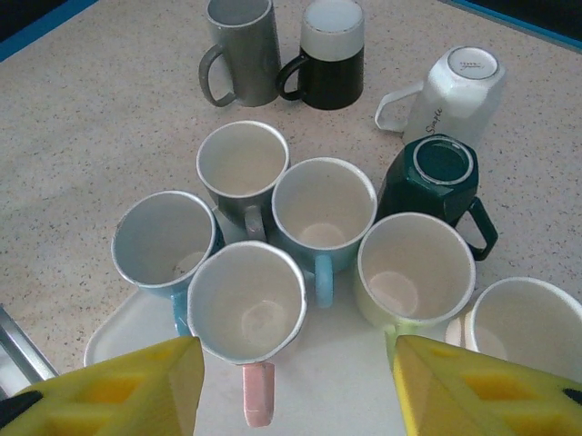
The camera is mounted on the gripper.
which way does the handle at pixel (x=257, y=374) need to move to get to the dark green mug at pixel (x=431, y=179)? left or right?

right

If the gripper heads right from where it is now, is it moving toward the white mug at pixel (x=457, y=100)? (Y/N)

Y

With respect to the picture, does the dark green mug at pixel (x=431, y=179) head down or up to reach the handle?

down

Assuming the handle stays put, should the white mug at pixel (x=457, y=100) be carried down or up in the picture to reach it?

down

